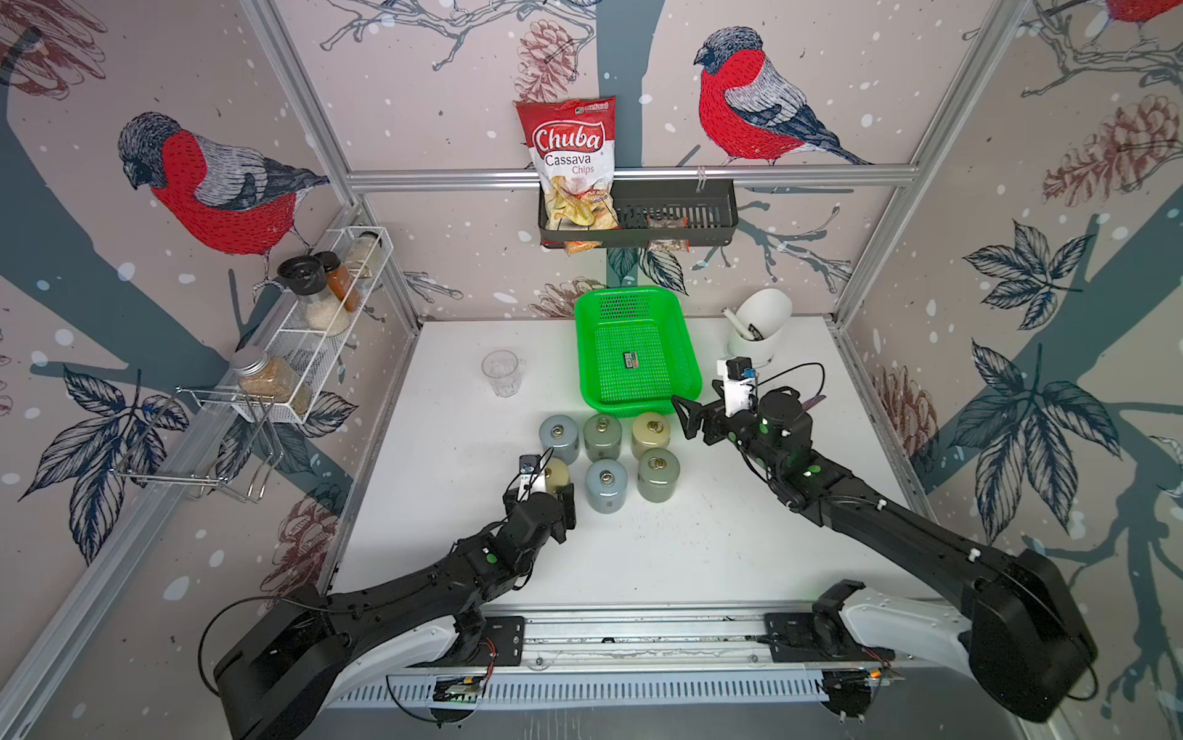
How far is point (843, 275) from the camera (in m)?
1.205
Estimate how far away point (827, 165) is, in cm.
96.1
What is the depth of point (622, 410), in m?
0.929
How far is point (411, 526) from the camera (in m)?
0.876
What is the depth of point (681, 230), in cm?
92.4
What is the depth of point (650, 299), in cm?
118.4
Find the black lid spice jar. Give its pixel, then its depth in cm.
(305, 275), 69.4 cm
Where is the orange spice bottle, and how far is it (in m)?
(340, 280), 0.766 m
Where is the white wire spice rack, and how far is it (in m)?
(299, 349), 0.756 m
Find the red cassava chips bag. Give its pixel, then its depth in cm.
(573, 152), 83.1 cm
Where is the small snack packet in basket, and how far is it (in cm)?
(666, 243), 90.5 cm
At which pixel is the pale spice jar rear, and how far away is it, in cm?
(364, 252), 86.1 cm
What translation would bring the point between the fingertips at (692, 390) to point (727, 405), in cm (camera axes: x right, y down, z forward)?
3.7, 1.6, -10.0
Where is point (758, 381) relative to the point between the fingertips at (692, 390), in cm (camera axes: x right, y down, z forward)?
7.2, -2.4, -13.6
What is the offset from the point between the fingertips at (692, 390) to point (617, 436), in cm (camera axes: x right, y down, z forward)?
-13.2, 10.2, 11.4
